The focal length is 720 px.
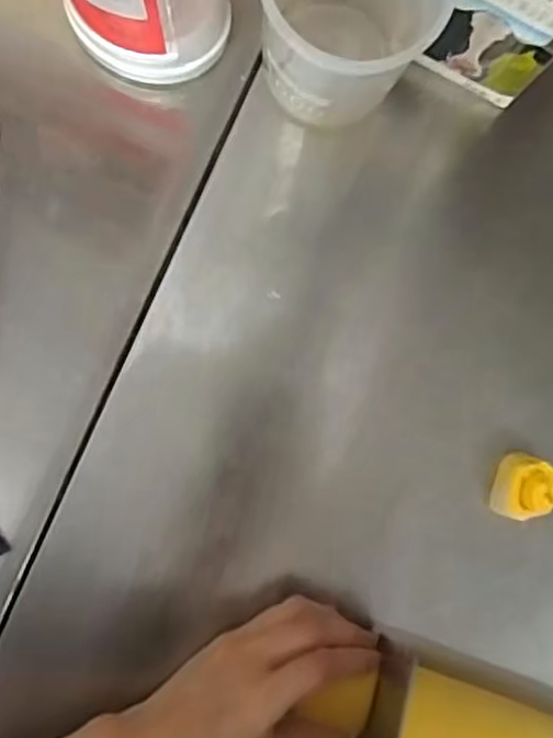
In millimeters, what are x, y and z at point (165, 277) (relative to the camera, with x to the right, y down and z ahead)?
(-74, -60, 474)

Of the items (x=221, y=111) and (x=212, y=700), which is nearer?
(x=212, y=700)

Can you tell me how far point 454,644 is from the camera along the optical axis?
471 millimetres

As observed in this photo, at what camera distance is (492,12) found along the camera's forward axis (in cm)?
40.5

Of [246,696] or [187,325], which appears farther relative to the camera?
[187,325]

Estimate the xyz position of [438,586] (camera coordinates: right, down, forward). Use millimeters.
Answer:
(106, 143, 480)

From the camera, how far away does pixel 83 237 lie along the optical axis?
46.6cm

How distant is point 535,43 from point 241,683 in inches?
15.68

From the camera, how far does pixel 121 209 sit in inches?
18.48

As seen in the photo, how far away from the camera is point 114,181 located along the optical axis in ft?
1.550

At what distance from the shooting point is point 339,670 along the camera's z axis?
1.368 ft

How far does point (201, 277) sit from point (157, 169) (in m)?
0.077

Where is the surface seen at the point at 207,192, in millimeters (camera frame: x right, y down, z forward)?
(-45, -117, 474)

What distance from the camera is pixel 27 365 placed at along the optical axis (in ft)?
1.517

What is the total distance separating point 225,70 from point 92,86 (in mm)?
89

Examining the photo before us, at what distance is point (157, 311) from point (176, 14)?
0.179 meters

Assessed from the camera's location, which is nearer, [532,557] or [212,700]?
[212,700]

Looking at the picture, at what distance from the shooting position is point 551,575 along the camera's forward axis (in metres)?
0.482

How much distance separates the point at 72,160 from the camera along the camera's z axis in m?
0.473

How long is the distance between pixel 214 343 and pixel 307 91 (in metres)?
0.170

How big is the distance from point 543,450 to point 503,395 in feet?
0.146
